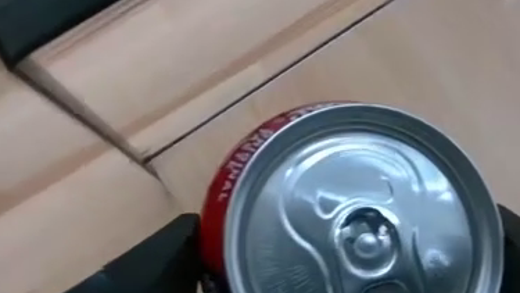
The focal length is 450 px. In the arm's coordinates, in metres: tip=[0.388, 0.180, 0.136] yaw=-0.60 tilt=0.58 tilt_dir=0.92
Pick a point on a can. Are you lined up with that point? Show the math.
Can: pixel (352, 228)
Going straight down, the gripper lands at: (306, 234)
Offset right in the image ~ 0.005 m
Offset up in the image ~ 0.000 m
Image right, in the arm's axes = (cos(yaw), sin(yaw)) = (cos(-0.60), sin(-0.60)) = (0.825, -0.565)
Image up, in the arm's axes = (-sin(yaw), cos(yaw)) = (0.565, 0.825)
Move = offset right * image right + offset up * image up = 0.005 * (0.825, -0.565) + 0.000 * (0.565, 0.825) = (0.004, -0.003) m
Target = tip + move = (0.388, 0.180) + (0.004, -0.003) = (0.392, 0.177) m
Distance to move = sqrt(0.004**2 + (-0.003)**2) = 0.005 m
Lined up (within 0.02 m)? 0.005 < 0.02, so yes
